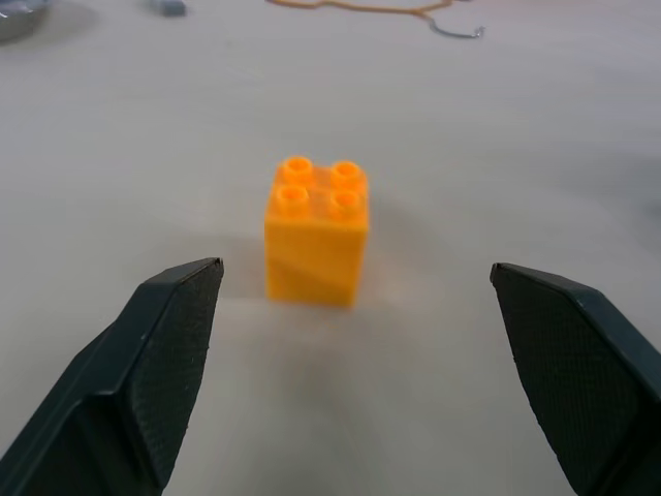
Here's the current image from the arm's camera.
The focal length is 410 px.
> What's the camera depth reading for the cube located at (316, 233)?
133 mm
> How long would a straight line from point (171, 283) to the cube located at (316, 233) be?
64 mm
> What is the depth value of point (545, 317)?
79 mm
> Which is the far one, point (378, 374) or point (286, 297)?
point (286, 297)
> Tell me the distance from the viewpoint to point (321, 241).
135 mm
